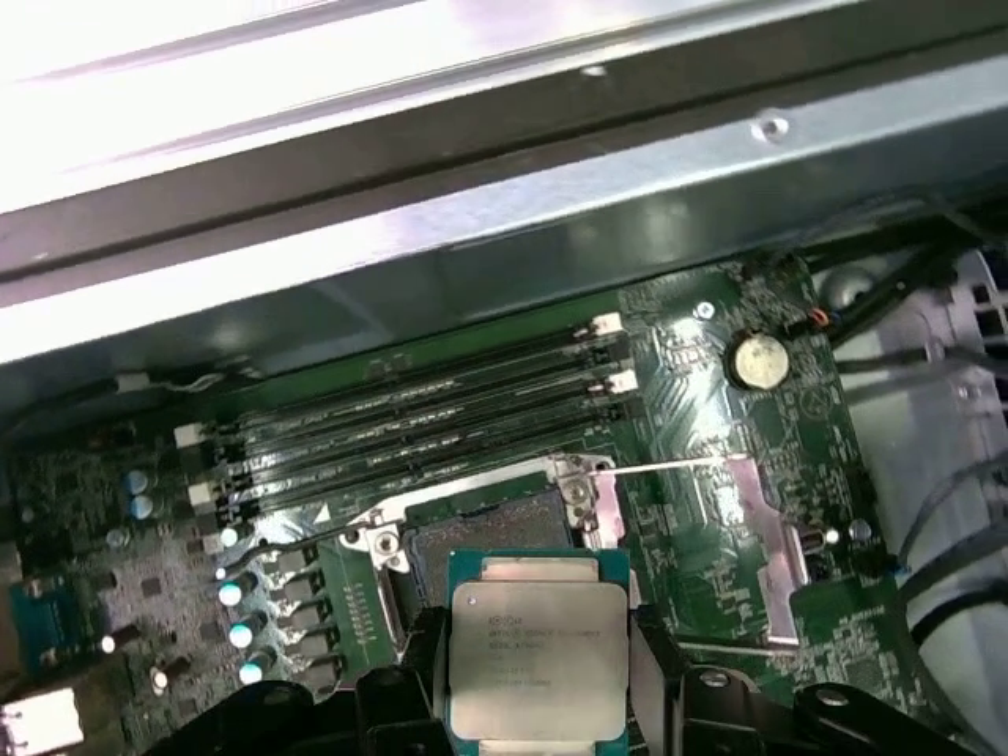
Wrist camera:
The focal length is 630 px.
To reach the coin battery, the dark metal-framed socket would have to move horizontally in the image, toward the right.
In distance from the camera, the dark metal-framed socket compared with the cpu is farther.
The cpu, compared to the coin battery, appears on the left side in the image.
